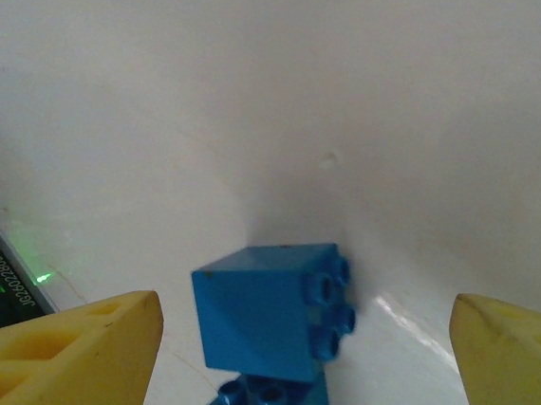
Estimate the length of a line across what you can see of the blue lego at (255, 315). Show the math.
Actual size ≈ 5.0 cm
Edges: (198, 318), (354, 311)
Size in pixels = √((354 - 198)² + (318 - 311)²) = 156 px
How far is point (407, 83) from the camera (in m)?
0.114
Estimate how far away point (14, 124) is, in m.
0.207
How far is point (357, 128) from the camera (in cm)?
12.2
